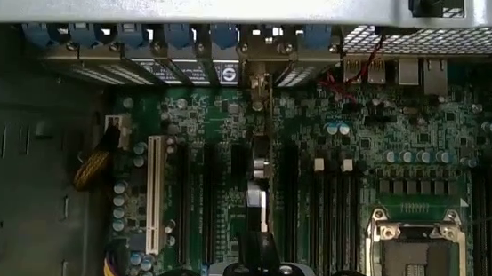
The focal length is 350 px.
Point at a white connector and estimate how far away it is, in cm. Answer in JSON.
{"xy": [156, 194], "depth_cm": 26.2}
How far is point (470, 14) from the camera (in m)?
0.122
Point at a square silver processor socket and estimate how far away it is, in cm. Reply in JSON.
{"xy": [414, 248], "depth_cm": 26.2}
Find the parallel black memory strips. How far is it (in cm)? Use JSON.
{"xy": [328, 194], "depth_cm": 26.6}
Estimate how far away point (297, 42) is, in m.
0.162
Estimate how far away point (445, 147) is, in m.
0.268
